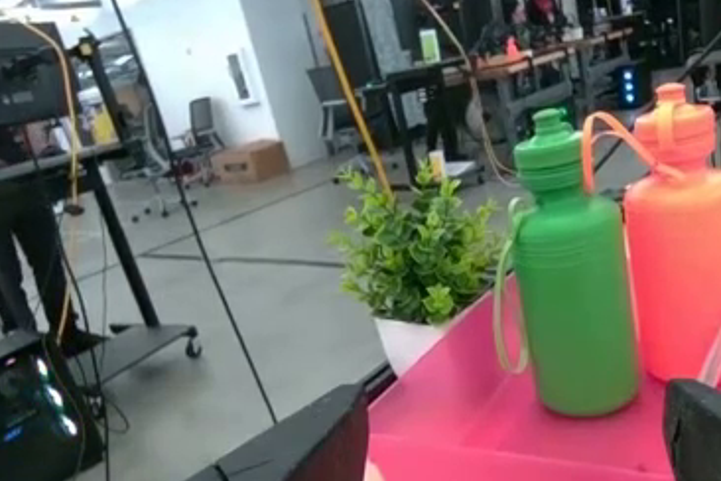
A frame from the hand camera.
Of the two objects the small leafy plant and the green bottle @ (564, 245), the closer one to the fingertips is the green bottle.
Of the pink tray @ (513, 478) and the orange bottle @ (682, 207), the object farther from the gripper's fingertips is the orange bottle.
